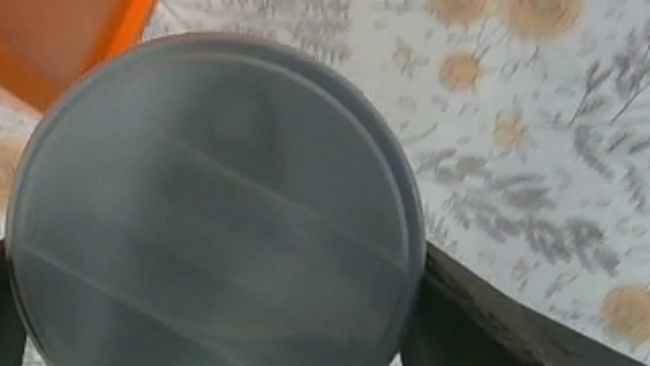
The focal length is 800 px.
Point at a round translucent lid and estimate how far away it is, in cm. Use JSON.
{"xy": [216, 242], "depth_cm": 12.4}
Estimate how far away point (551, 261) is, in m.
0.388
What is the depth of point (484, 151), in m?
0.396
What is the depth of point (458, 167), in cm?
39.6
